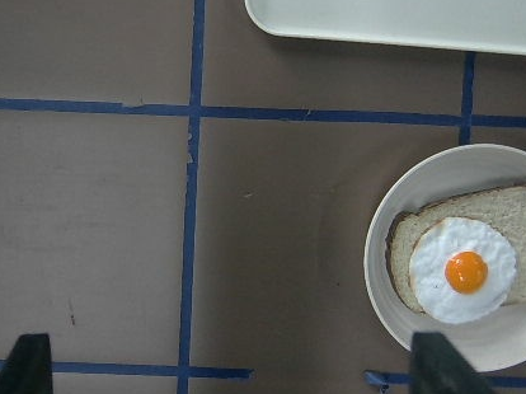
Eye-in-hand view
[request] With the bread held fixed, is a leftward move what the gripper needs to line up with it? (Y/N)
[reply] N
[request] Would the fingertips go beyond being level with the fried egg if the gripper moved 510mm the way it points? (Y/N)
[reply] Y
[request] Which side should the gripper move toward to decrease its distance from the fried egg?
[reply] right
[request] Picture the gripper moving 800mm forward the way it points: would its fingertips end up short of the bread? (Y/N)
[reply] N
